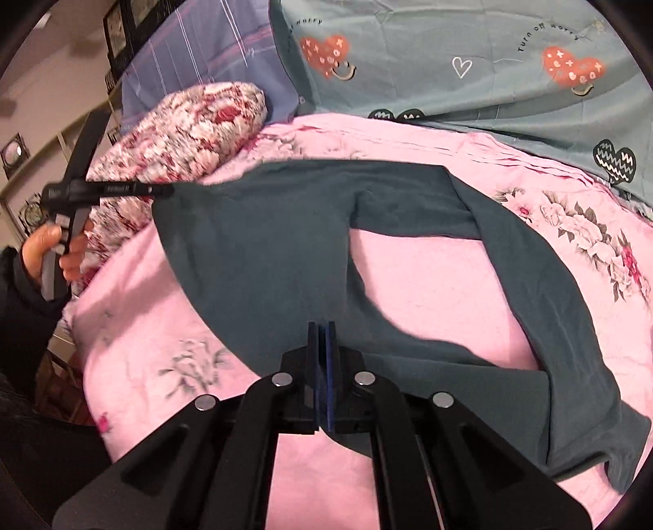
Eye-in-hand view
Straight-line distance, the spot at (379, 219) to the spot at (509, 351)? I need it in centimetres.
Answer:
20cm
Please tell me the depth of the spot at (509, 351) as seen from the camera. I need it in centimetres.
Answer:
16cm
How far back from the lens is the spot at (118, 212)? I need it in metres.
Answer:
0.39m
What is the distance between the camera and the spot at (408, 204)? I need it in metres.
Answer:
0.29m
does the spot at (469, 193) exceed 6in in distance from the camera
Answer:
Yep
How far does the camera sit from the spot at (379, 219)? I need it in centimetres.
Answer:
29cm
